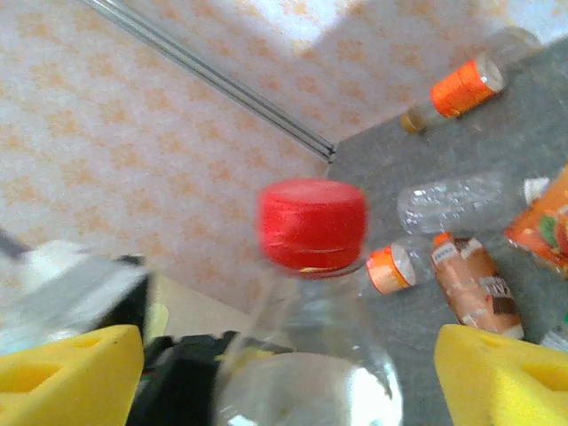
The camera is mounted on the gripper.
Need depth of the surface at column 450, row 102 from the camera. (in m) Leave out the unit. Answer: 0.501
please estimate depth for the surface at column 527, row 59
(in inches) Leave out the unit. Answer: 18.6
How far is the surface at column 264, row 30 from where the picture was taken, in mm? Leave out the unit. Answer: 630
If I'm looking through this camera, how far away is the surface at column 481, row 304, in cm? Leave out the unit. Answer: 32.0
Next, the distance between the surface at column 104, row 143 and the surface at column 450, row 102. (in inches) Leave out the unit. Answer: 24.5
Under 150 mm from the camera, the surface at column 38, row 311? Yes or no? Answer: Yes
